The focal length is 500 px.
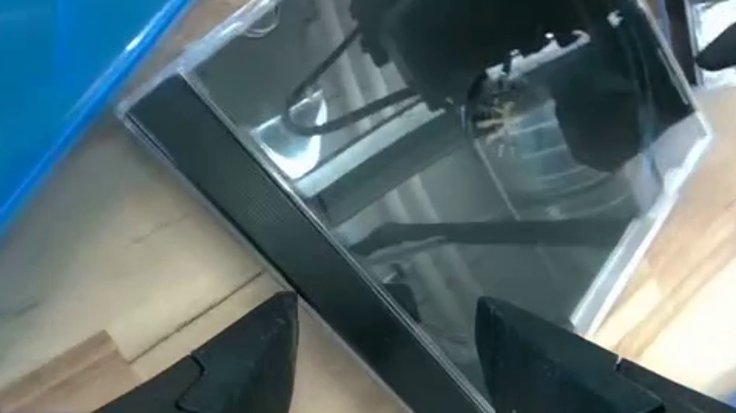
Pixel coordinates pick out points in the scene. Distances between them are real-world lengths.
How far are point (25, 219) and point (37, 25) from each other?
3.3 cm

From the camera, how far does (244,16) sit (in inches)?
3.94

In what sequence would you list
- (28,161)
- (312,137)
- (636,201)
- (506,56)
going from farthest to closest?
(636,201) > (506,56) > (312,137) > (28,161)

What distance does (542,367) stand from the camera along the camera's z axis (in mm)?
79

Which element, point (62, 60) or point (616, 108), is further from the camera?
point (616, 108)

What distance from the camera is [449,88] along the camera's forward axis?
0.402 ft

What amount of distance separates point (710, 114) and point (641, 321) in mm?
80

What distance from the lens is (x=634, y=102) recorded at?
158 millimetres

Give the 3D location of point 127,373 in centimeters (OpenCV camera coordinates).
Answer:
(-4.5, 3.2, 9.1)

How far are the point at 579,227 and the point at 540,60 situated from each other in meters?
0.048

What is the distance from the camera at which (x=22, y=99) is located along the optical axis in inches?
3.24

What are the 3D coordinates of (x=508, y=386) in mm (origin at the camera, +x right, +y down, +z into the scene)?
(26, 33, 90)

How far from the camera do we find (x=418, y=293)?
0.116 meters

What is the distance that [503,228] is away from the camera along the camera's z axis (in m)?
0.131

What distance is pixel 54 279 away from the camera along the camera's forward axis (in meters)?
0.086

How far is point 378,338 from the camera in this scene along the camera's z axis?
0.110m

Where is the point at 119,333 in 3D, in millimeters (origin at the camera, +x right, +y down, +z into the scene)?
(-47, 24, 91)

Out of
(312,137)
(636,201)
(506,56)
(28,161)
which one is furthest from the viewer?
(636,201)

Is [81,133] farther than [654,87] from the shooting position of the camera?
No

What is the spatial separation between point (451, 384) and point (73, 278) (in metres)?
0.086

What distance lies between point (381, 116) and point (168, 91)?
4.5 centimetres

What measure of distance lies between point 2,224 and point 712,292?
216 millimetres

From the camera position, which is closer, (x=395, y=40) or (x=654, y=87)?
(x=395, y=40)
